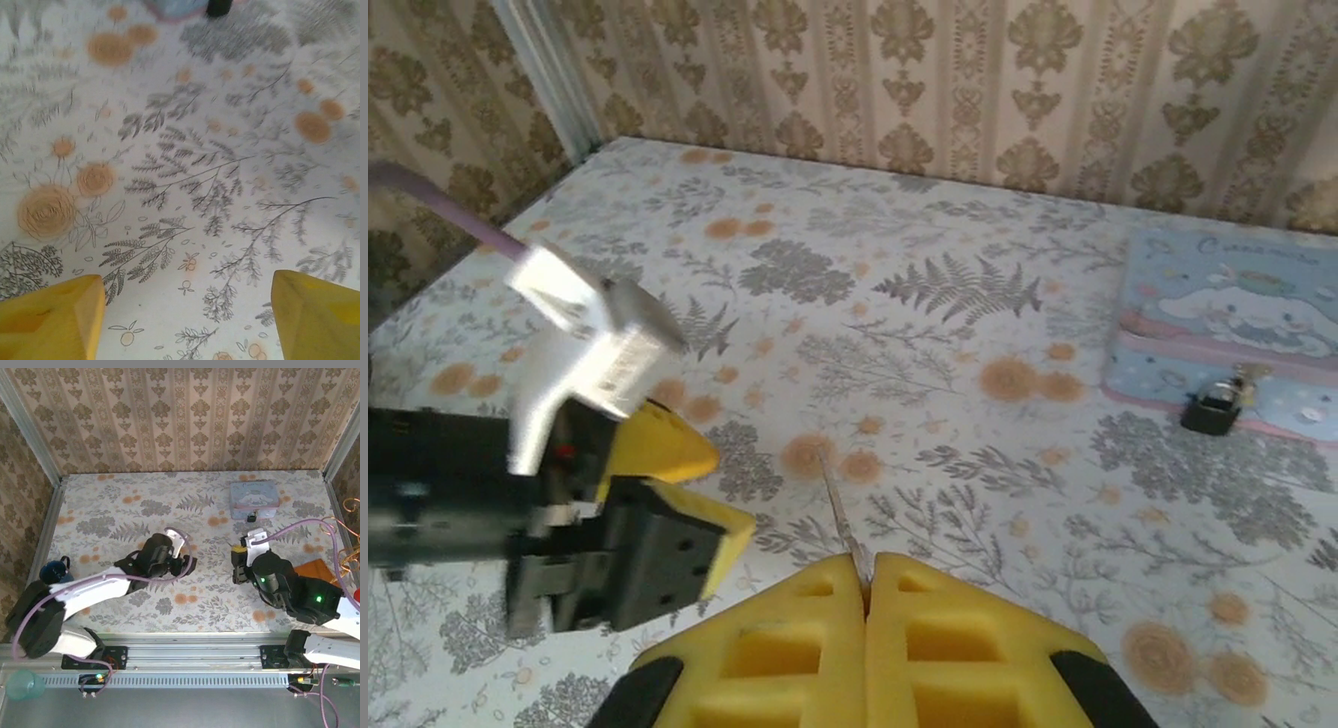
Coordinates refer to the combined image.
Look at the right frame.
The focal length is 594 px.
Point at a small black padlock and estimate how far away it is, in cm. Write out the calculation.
Position in the image: (1214, 407)
Opposite edges: (1196, 394), (1237, 414)
Apparent span = sqrt((1237 - 1196)**2 + (414 - 394)**2) = 46 px
True span ~ 3.1 cm
Depth = focal length * true span / apparent span = 594 * 3.1 / 46 = 40.0 cm
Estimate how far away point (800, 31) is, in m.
0.641
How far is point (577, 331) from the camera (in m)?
0.211
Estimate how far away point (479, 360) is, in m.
0.562
